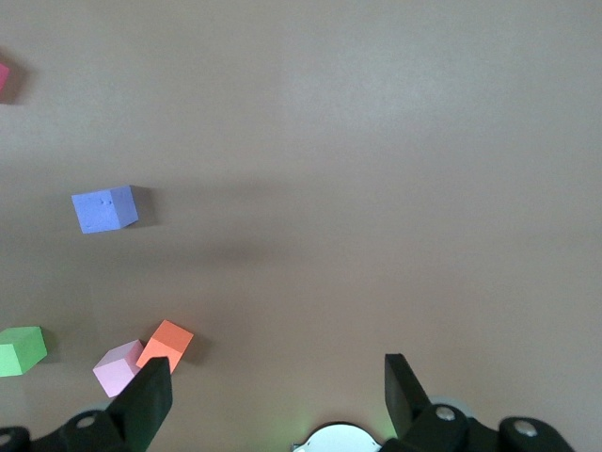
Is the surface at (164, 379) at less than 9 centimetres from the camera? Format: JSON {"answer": false}
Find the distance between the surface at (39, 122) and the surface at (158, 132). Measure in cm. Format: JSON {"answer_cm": 19.1}
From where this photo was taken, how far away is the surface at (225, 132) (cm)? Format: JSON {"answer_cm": 56.6}
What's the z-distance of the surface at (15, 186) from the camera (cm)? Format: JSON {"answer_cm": 60.1}
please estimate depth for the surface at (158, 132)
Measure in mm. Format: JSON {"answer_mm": 570}
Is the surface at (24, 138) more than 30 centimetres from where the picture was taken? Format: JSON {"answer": true}
